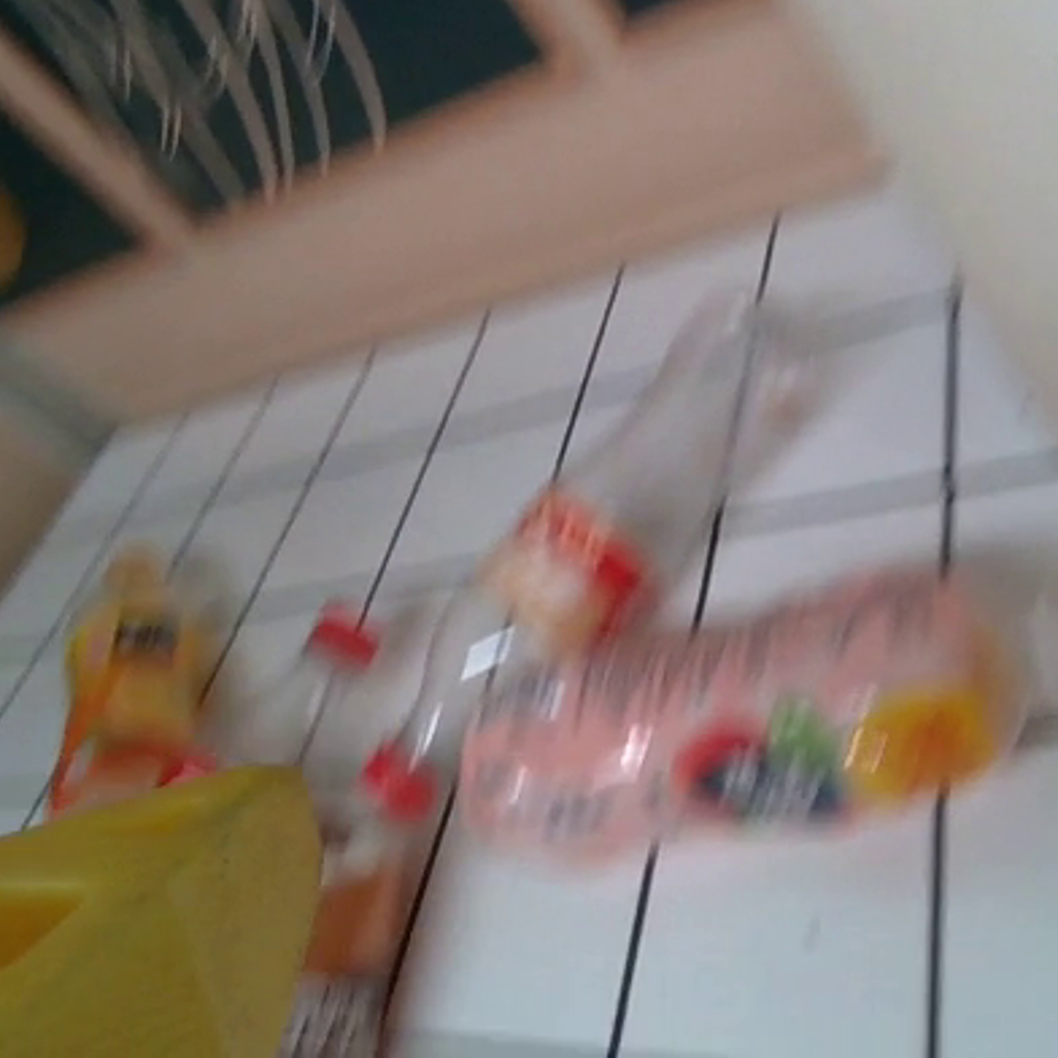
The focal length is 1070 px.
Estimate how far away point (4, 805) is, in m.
0.580
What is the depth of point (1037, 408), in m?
0.400
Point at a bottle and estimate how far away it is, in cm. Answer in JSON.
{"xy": [587, 565], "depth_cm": 38.9}
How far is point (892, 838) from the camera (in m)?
0.319
